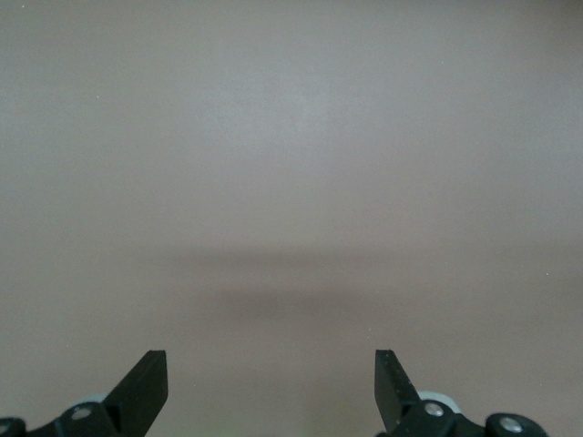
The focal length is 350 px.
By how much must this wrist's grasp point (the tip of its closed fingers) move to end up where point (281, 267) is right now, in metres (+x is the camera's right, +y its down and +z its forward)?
(-0.012, 0.017, 0.462)

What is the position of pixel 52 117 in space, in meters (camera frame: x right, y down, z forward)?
(-0.401, -0.173, 0.580)

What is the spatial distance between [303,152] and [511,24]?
1.296ft

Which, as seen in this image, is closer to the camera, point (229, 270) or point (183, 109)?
point (183, 109)

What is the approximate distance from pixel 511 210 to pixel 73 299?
2.612 feet

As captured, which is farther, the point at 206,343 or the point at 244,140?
the point at 206,343

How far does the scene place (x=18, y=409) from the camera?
2.157 ft

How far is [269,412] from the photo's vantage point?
26.38 inches

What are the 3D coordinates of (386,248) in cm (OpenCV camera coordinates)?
(16.3, 4.5, 62.5)

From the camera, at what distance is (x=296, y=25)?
0.564 m

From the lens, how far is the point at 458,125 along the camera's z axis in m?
0.594

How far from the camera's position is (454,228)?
2.040ft

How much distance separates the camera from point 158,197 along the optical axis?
603mm

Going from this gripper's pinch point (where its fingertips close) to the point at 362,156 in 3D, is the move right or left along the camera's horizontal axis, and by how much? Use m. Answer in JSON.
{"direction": "right", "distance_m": 0.125}

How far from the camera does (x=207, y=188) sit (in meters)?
0.603

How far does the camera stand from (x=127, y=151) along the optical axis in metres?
0.591

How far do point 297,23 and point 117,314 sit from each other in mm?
589

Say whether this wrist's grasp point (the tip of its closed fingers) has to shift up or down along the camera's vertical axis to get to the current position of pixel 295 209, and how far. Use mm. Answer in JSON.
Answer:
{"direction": "up", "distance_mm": 84}

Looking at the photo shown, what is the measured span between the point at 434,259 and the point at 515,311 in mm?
189

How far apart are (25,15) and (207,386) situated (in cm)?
69.4

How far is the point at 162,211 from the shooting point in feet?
1.992

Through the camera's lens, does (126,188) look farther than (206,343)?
No

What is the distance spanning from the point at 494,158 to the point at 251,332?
20.70 inches

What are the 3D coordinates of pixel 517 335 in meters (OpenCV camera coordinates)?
(0.418, 0.212, 0.655)

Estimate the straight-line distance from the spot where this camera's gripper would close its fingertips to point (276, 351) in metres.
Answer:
0.518
